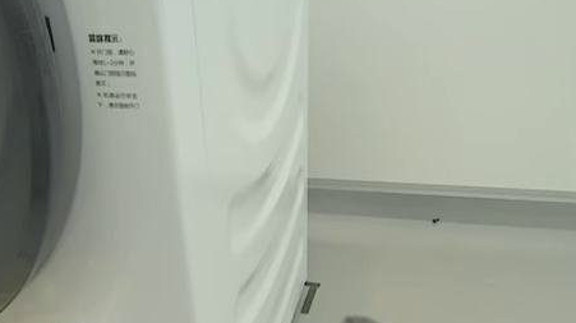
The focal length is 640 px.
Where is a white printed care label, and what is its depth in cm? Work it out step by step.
Position in the image: (113, 58)
Endpoints: (112, 34), (115, 109)
Span in pixels = √((115 - 112)² + (109 - 34)²) = 75 px
True span ≈ 4.6 cm
Distance = focal length · true span / span in pixels = 640 · 4.6 / 75 = 39.3 cm
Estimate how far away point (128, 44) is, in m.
0.386
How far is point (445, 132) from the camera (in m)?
1.009
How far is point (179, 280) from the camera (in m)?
0.475
